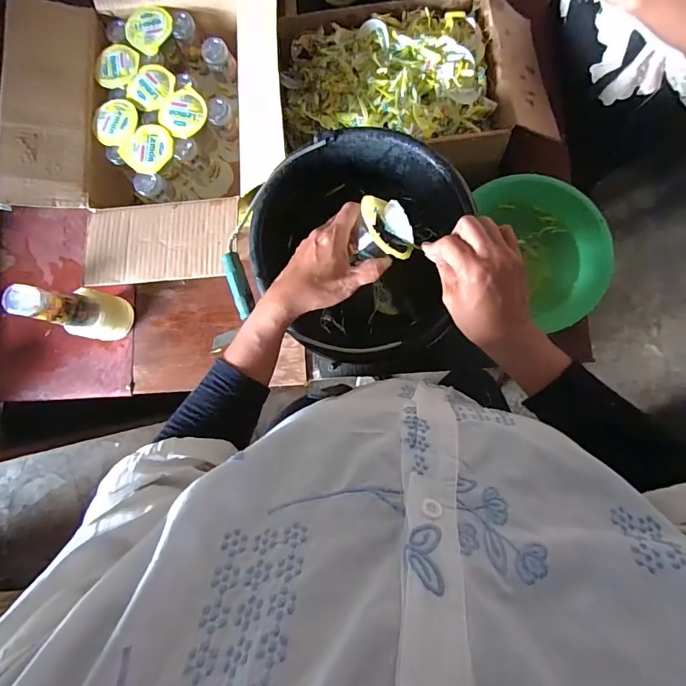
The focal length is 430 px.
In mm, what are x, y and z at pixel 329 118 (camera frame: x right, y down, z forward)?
(-20, -340, 613)

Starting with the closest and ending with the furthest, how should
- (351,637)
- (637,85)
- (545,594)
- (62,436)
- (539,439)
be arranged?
(351,637) < (545,594) < (539,439) < (637,85) < (62,436)

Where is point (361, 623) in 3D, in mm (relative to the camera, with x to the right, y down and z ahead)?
(7, 110, 183)

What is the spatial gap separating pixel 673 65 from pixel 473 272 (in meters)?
0.459

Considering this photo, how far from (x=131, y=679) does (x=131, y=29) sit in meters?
0.812

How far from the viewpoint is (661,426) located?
136.3 cm

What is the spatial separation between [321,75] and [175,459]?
21.87 inches

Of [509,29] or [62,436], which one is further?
[62,436]

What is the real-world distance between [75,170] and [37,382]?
1.195 feet

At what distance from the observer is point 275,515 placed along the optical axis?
0.231 meters

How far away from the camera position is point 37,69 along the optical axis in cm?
60.2

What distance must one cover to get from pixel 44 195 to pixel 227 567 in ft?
2.071

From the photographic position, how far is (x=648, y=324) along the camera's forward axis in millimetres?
1321

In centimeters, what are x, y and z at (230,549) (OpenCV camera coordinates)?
(-5.5, 9.8, 21.7)

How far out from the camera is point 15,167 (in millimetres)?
582

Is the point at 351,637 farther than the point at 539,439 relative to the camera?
No

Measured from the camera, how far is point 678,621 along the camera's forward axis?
0.195m

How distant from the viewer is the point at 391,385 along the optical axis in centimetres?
39.5

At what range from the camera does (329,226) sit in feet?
1.378

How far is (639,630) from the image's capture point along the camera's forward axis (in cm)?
19.3

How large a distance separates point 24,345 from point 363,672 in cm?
80.2

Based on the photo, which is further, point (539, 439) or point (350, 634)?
point (539, 439)

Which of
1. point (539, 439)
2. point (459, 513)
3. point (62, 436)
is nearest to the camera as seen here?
point (459, 513)
